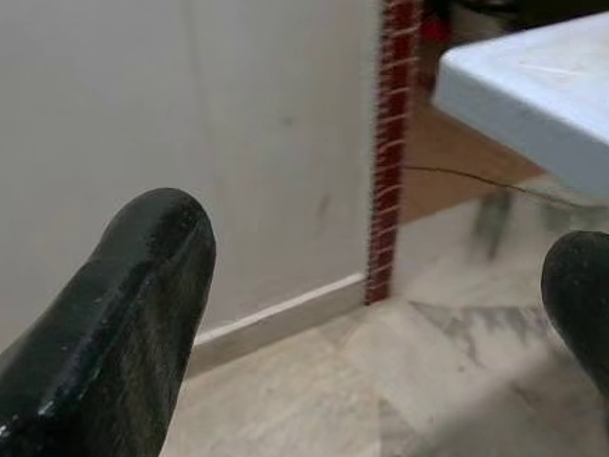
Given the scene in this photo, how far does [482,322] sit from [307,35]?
0.66 meters

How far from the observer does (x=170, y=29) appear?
74.9 cm

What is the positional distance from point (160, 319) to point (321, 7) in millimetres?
817

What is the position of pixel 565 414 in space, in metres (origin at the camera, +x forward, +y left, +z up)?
(0.949, -0.448, -0.321)

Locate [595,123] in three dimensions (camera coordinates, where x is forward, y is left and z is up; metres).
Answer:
(0.349, -0.188, 0.068)

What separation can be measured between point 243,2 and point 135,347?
0.78m

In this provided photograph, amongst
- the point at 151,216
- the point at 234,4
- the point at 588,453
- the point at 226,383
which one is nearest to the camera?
the point at 151,216

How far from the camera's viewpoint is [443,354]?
3.489 ft

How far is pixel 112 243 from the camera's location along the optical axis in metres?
0.08

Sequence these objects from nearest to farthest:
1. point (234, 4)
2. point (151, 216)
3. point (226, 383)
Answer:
1. point (151, 216)
2. point (234, 4)
3. point (226, 383)

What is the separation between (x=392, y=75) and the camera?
89.6 centimetres

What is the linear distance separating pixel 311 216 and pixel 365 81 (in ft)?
0.83

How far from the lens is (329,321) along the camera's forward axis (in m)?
1.14

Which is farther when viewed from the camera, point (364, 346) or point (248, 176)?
point (364, 346)

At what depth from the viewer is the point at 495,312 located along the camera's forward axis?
1138 mm

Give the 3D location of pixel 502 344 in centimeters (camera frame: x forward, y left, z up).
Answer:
(107.3, -38.2, -22.5)

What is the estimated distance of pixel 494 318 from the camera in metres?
1.12

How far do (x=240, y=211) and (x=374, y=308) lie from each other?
0.39 m

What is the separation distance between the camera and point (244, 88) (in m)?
0.83

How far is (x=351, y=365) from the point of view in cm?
105.4

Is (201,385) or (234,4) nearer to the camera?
(234,4)

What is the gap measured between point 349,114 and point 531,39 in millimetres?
481

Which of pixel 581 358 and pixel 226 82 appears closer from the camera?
pixel 581 358
